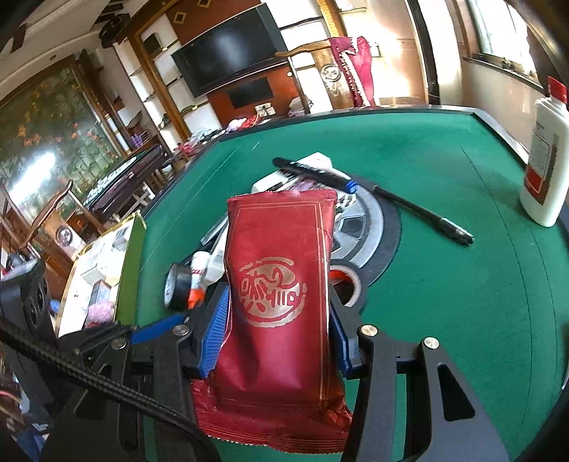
Query: Camera distance of the red snack packet located at (x=277, y=284)?
Result: Maybe 102 mm.
Query: I'd like to know the distance between the red snack packet located at (x=277, y=284) and the long black pen located at (x=420, y=210).
Result: My estimate is 198 mm.
Query: How far does the long black pen located at (x=420, y=210) lie from the point of view of this shot?
Result: It's about 204 mm away.
Query: Depth order question: does the spot at (x=287, y=177) come after the spot at (x=412, y=246) going away from the camera? Yes or no?
Result: yes
Query: Would the spot at (x=416, y=309) be farther from the viewpoint than the spot at (x=308, y=365)? Yes or no?
Result: yes
Query: Which sits in front relative to the camera, the spot at (x=242, y=270) or the spot at (x=346, y=271)?
Result: The spot at (x=242, y=270) is closer.
